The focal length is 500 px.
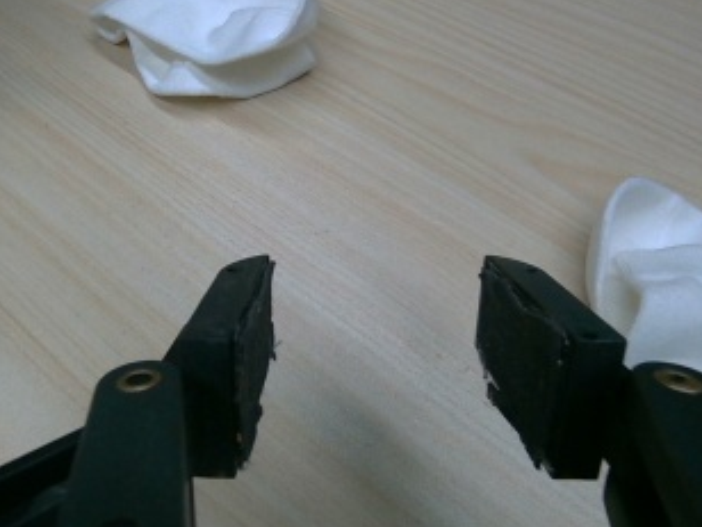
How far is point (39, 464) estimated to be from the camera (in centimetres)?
6.2

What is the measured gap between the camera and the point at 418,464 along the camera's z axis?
0.131 meters

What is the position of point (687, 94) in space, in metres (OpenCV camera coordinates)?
(0.154, -0.077, 0.231)

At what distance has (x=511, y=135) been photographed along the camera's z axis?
0.204 m

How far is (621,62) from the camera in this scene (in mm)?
240

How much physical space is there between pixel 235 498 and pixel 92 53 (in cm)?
18.9

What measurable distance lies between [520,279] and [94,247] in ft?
0.431

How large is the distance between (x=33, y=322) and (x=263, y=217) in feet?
0.250

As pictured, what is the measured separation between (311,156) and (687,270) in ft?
0.416

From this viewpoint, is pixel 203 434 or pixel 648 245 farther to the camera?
pixel 648 245

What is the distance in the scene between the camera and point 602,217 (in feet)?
0.513

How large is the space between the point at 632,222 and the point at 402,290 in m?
0.078

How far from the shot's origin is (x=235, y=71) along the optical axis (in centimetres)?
19.2

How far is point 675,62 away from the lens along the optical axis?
24.4 centimetres

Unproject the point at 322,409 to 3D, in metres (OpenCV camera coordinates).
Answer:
(-0.008, 0.040, 0.136)

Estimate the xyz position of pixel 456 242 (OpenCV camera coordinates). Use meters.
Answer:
(0.036, -0.007, 0.172)

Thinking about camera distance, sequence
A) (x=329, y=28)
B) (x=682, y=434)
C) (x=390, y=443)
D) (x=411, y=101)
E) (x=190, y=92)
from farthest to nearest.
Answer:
(x=329, y=28)
(x=411, y=101)
(x=190, y=92)
(x=390, y=443)
(x=682, y=434)

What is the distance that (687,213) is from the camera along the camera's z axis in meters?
0.176

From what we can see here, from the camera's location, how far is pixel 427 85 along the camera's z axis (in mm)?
216

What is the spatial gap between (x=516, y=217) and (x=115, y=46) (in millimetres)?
182

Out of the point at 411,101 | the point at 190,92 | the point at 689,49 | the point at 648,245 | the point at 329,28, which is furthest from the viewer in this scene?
the point at 689,49

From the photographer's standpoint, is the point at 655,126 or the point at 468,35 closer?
the point at 655,126

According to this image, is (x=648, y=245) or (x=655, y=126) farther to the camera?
(x=655, y=126)
